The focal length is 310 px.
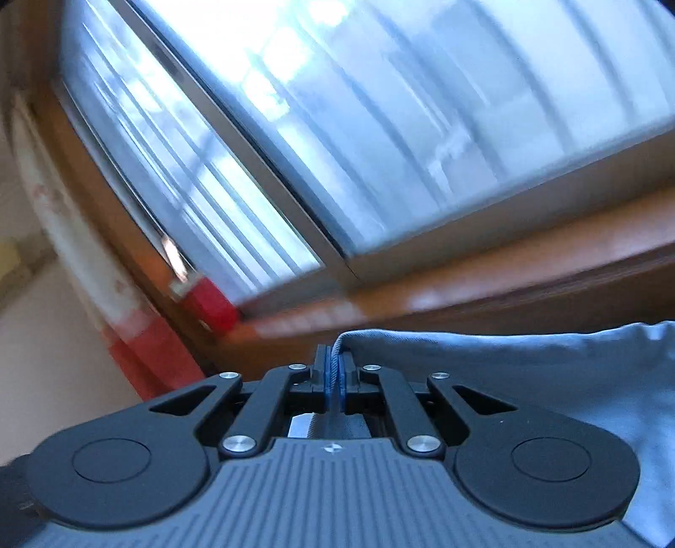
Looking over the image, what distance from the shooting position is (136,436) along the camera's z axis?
5.3 centimetres

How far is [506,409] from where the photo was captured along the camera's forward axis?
0.071m

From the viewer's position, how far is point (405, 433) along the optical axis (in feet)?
0.207

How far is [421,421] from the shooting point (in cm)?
6.8

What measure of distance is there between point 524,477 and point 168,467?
0.068 meters

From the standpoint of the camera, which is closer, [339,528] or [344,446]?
[339,528]

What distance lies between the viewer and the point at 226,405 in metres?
0.078

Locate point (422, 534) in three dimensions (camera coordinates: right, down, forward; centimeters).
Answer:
(1.2, 3.8, 3.7)

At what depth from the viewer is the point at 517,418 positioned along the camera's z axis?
6.3cm

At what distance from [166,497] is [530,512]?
0.063m

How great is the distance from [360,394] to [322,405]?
0.48 inches

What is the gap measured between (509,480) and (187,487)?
59 millimetres

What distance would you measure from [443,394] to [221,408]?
0.060 meters

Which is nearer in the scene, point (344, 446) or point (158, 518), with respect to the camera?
point (158, 518)

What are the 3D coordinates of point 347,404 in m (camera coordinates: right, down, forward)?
(0.001, 0.037, 0.096)

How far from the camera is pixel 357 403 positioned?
95 millimetres

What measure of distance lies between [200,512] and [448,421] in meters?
0.062

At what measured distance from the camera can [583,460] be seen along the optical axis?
1.75 inches

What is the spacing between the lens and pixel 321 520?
4.0 cm

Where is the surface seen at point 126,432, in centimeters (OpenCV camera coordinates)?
(-5.0, 3.3, 5.3)

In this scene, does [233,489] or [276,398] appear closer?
[233,489]
